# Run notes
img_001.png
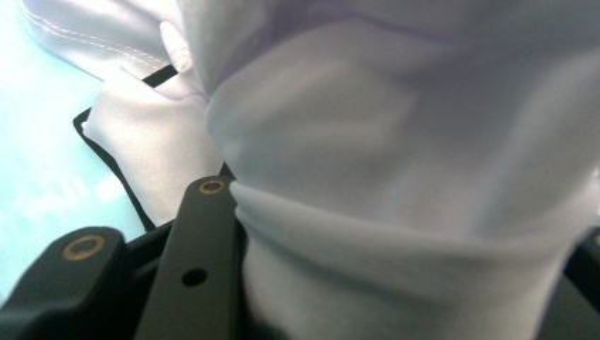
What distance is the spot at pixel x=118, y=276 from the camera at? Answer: 5.9 centimetres.
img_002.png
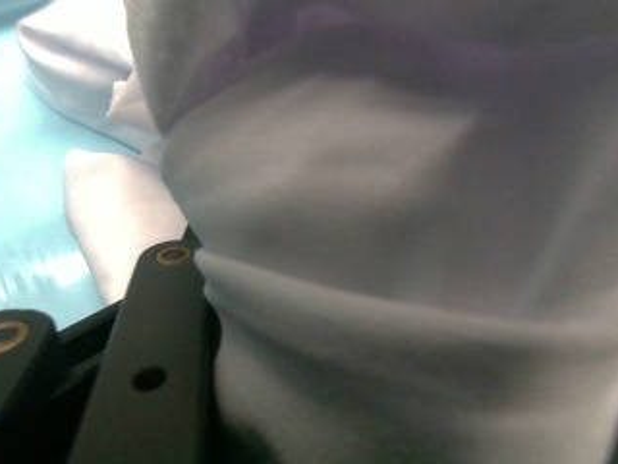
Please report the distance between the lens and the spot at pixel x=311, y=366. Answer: 6.3 centimetres.
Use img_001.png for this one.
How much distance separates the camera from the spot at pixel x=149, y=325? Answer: 4.6 centimetres.
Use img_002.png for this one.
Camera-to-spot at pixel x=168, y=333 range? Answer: 6.2 centimetres.
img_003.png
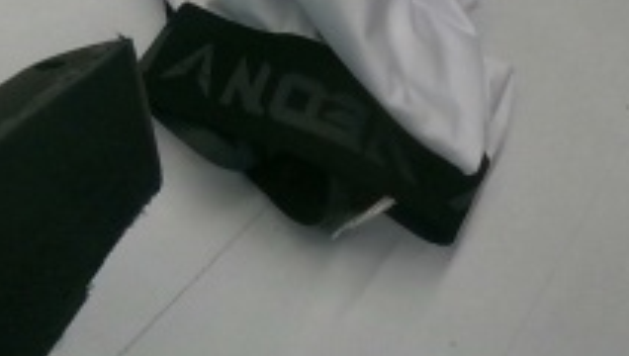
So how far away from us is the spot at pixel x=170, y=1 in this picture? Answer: 24.7 centimetres.
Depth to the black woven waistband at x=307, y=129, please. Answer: 19.4 centimetres.
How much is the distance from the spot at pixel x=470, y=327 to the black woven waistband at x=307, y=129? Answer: 8.2 centimetres.
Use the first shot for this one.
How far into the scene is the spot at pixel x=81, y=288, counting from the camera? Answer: 5.1 centimetres.
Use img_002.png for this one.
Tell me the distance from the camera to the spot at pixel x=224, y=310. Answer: 7.0 centimetres.
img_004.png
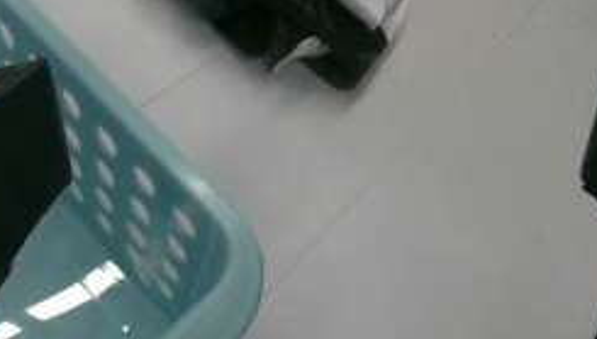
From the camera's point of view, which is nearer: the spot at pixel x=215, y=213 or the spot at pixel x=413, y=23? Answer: The spot at pixel x=215, y=213.
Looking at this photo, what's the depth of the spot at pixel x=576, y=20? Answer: 33.0 centimetres.
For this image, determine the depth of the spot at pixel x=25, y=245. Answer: 18.1 centimetres.
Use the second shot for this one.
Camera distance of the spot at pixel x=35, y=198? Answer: 13.3 centimetres.
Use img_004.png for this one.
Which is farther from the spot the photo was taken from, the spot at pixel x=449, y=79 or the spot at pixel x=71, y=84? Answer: The spot at pixel x=449, y=79.
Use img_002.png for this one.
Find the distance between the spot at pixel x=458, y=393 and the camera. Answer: 6.1 centimetres.
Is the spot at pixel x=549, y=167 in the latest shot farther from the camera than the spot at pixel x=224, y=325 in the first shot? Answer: Yes.
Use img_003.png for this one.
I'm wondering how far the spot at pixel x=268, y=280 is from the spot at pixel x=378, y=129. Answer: 5.8 centimetres.
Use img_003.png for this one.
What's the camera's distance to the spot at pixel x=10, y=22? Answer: 24.8 centimetres.
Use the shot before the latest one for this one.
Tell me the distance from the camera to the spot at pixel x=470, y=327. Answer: 20.6 centimetres.
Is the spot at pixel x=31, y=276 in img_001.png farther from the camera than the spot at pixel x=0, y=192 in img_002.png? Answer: No.
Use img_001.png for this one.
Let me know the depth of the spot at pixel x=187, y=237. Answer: 6.4 centimetres.
